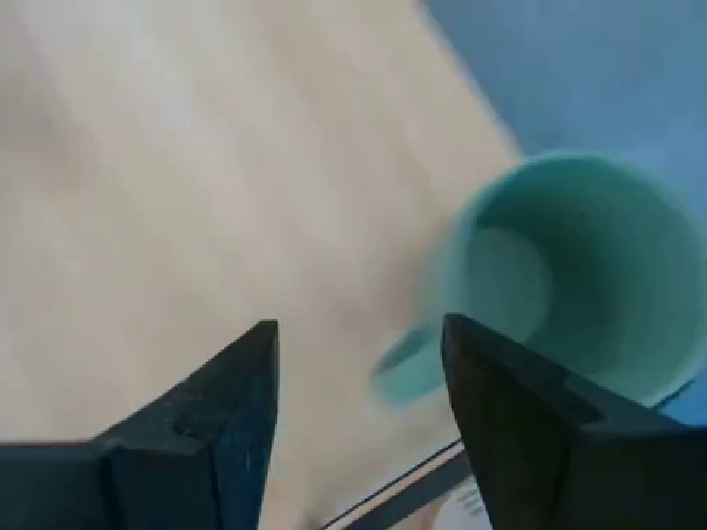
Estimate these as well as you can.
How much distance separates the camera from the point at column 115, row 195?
It's about 38.8 cm away.
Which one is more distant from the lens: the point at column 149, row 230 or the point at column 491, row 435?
The point at column 149, row 230.
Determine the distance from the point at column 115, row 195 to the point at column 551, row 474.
40.2 cm or so.
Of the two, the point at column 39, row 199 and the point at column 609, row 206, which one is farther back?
It's the point at column 39, row 199.
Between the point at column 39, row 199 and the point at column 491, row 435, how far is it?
roughly 42.3 cm
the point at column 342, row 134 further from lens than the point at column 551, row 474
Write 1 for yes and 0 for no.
1
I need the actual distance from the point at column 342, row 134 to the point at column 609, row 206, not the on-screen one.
Just about 26.1 cm.
